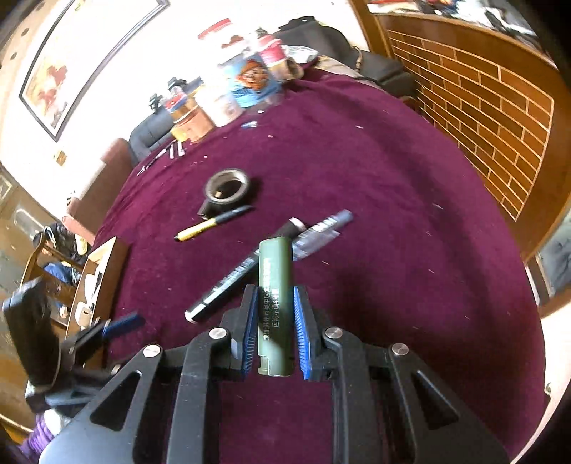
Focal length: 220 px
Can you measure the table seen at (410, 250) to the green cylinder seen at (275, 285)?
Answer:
114mm.
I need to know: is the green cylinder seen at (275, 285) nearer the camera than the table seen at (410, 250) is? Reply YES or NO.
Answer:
YES.
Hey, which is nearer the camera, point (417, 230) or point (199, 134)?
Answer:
Point (417, 230).
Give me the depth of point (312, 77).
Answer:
407mm.
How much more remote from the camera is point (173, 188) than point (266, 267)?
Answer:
311mm.
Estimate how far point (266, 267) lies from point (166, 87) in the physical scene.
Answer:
1952mm.
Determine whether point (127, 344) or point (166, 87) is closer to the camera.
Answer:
Point (127, 344).
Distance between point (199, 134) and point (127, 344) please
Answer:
489mm.
